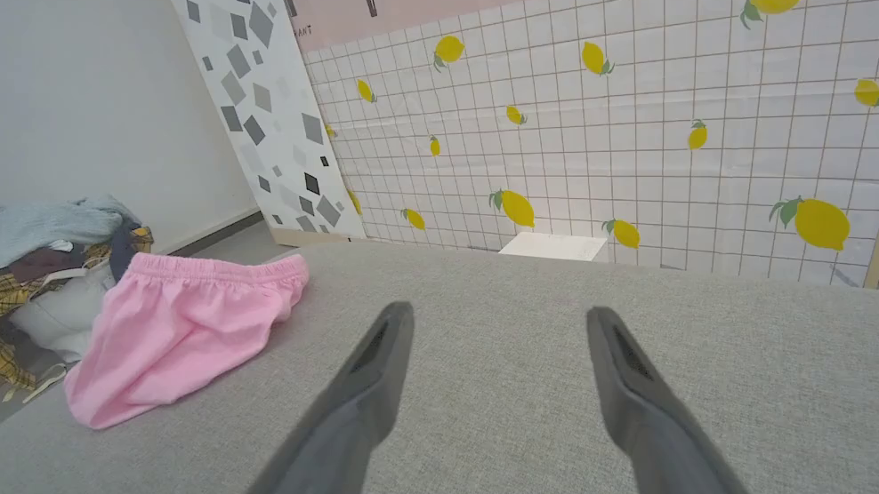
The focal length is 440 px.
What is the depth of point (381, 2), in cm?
94.0
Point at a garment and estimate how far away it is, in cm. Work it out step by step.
Pixel: (181, 331)
Edge pixels: (145, 253), (211, 381)
Size in the image = sqrt((211 - 145)^2 + (381 - 253)^2) = 144 px
Real size ≈ 11.7 cm
Distance from the camera = focal length * real size / size in the image = 440 * 11.7 / 144 = 35.8 cm
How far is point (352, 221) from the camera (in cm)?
139.0
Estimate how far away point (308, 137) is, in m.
1.286
